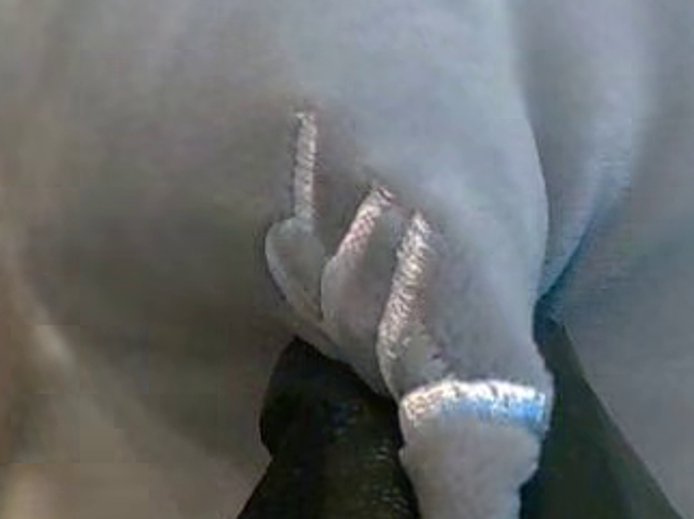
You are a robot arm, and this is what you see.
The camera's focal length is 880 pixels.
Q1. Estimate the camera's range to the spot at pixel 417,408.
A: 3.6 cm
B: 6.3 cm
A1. B

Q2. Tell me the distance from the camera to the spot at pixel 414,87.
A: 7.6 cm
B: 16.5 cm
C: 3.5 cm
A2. A

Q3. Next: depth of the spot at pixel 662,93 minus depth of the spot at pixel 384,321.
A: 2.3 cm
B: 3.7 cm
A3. B

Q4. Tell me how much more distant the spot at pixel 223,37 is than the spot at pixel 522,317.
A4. 2.3 cm

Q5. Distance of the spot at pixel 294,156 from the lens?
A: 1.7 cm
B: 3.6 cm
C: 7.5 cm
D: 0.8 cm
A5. C

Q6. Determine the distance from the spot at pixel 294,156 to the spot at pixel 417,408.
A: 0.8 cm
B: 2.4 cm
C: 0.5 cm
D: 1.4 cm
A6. B

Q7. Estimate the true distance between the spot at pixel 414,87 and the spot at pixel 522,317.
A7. 2.3 cm

